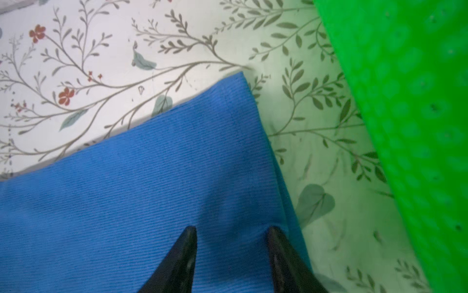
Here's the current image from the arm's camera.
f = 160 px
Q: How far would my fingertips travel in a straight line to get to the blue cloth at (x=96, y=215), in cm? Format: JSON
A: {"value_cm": 9.8}
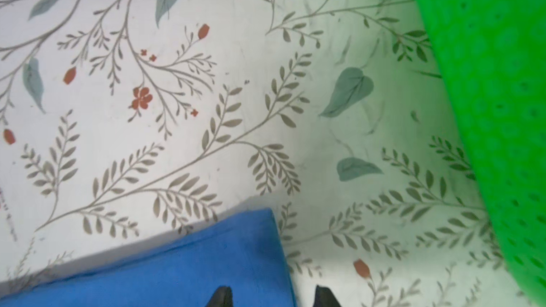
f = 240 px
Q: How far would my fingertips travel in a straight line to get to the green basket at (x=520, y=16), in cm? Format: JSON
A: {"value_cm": 11.5}
